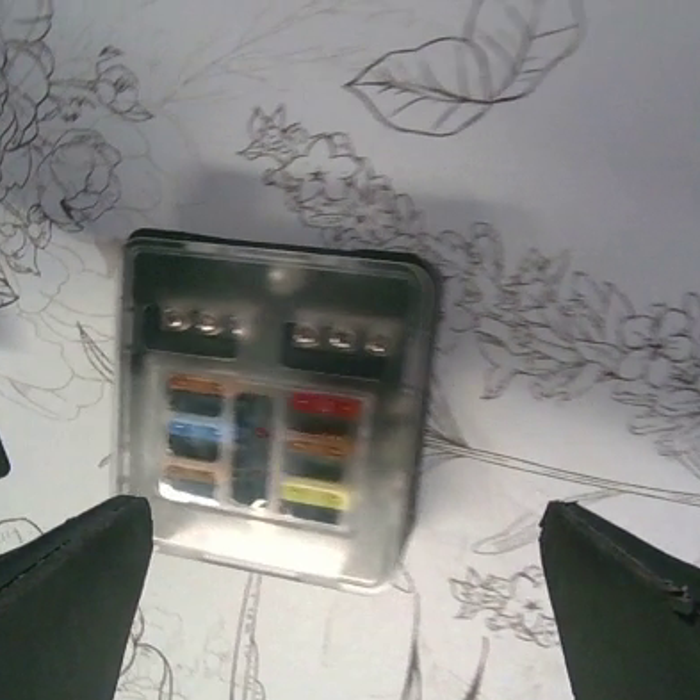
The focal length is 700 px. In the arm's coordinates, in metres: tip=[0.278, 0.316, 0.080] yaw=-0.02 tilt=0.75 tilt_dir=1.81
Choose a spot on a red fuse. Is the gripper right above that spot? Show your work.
Red fuse: at (305, 401)
Going straight down, the gripper lands at: (369, 477)
Error right in the picture ≈ -0.016 m
Error up in the picture ≈ 0.020 m
Picture right, in the arm's axes = (cos(yaw), sin(yaw)) = (cos(-0.02), sin(-0.02)) = (1.000, -0.020)
Picture up, in the arm's axes = (-sin(yaw), cos(yaw)) = (0.020, 1.000)
Move = error right × picture right + error up × picture up = -0.016 × (1.000, -0.020) + 0.020 × (0.020, 1.000) = (-0.016, 0.020) m
Target = tip + move = (0.278, 0.316) + (-0.016, 0.020) = (0.262, 0.336) m
Length of the move = √((-0.016)² + 0.020²) = 0.026 m
Lined up (within 0.02 m)? 0.026 ≥ 0.02, so no
